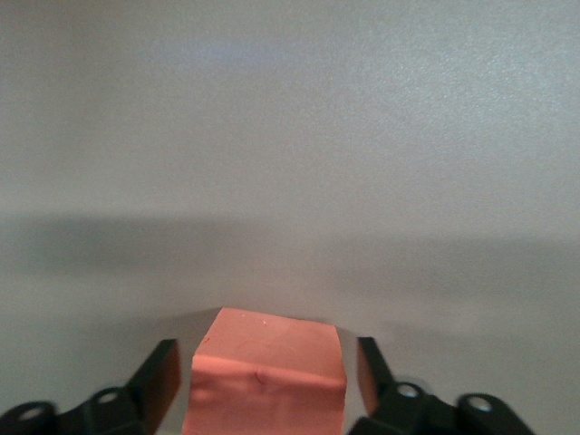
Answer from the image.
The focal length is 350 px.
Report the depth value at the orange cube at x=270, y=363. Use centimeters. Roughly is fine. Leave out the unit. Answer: 14
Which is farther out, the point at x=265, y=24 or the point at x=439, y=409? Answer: point at x=265, y=24
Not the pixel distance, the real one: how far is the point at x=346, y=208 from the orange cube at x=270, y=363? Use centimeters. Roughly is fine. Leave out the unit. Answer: 8
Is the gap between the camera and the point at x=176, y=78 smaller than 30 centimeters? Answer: yes
